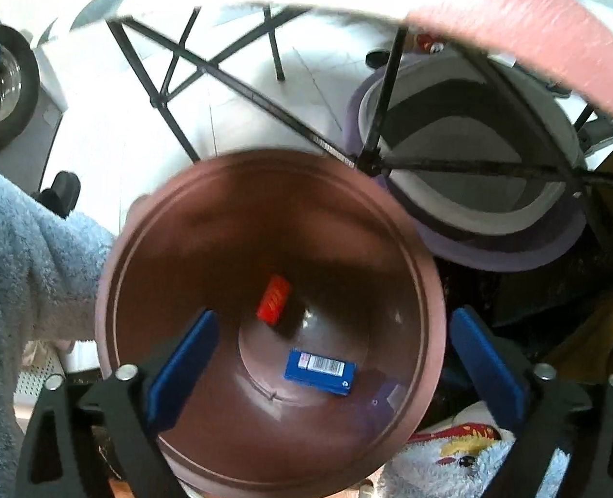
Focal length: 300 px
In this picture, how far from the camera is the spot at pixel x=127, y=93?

approximately 876 millimeters

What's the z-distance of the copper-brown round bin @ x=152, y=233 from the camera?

approximately 232 millimeters

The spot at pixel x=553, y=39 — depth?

approximately 43 millimeters

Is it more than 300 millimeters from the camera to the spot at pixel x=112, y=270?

no

